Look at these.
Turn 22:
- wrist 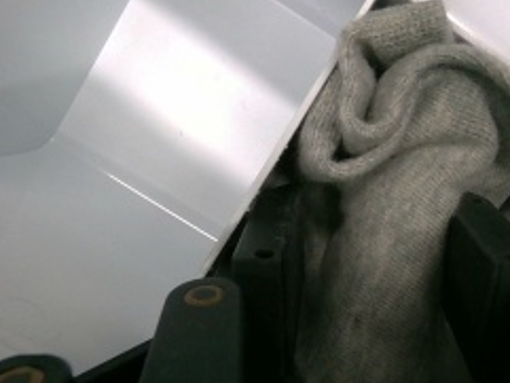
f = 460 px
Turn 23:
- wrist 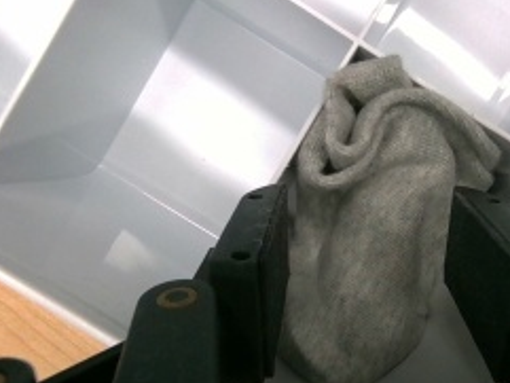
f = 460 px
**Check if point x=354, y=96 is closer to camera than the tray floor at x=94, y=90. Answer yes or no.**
Yes.

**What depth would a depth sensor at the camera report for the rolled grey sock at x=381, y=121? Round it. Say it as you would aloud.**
Nine centimetres.

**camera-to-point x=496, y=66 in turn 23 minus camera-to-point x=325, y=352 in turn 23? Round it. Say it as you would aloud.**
Five centimetres.

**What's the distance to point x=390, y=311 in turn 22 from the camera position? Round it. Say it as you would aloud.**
Eight centimetres.

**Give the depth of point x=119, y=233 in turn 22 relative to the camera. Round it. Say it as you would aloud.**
Twelve centimetres.

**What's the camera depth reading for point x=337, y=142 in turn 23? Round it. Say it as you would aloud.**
Nine centimetres.

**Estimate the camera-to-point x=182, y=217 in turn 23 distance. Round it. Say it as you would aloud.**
Seventeen centimetres.

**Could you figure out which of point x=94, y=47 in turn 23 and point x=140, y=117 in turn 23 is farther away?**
Point x=140, y=117 in turn 23.

